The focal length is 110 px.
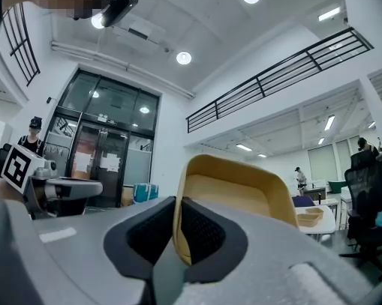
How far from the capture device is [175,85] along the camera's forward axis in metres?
4.175

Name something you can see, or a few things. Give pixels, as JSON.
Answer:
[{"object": "tan container", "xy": [239, 194]}]

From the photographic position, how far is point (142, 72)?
3.387 metres

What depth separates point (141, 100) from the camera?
12.995 ft

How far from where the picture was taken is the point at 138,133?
3.643 metres

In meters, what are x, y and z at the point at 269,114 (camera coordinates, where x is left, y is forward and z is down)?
(-1.722, 2.161, -0.790)

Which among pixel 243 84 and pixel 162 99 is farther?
pixel 162 99

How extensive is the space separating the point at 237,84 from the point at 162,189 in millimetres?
4151

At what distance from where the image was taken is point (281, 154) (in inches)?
217.78

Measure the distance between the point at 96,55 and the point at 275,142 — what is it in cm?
772.8

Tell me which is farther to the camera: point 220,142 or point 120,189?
point 220,142

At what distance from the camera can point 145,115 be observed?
3992 millimetres

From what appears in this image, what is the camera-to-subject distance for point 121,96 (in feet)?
11.421

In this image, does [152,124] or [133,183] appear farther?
[152,124]

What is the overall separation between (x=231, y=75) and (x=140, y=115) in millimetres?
3564

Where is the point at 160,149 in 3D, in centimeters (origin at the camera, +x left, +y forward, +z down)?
(105.7, 382.0, -9.7)

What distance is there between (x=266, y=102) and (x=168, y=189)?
3.733 metres

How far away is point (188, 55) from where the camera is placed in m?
3.015
